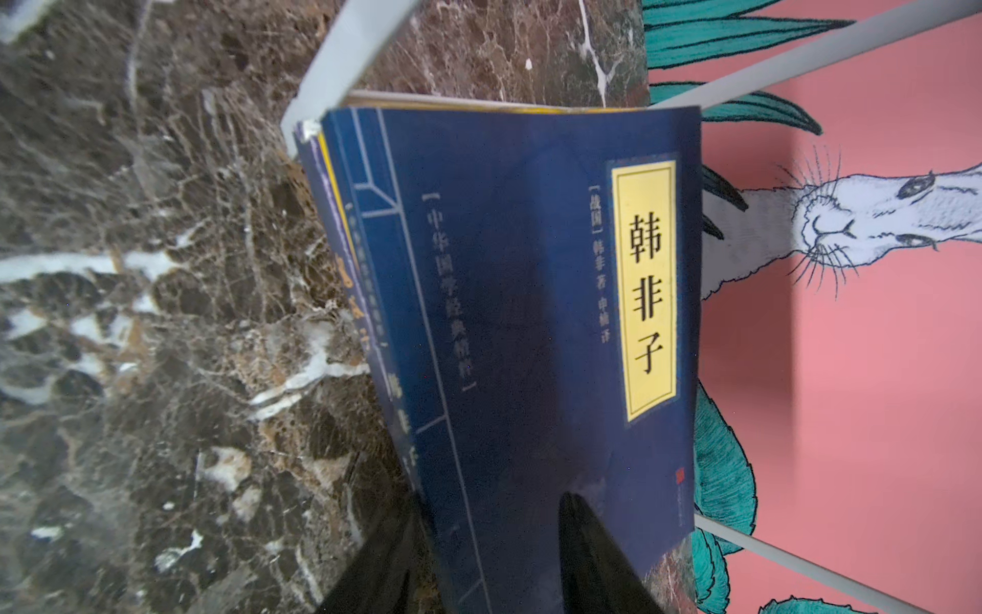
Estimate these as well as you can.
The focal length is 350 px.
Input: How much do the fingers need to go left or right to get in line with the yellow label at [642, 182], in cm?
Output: 5.7 cm to the right
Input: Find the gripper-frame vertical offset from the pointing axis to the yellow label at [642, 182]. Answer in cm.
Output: 7.3 cm up
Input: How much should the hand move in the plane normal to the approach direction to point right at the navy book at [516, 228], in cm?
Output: 1.0 cm to the right, 6.5 cm up
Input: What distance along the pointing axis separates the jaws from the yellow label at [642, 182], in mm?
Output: 67 mm
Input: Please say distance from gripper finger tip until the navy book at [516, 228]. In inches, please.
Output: 2.9 in
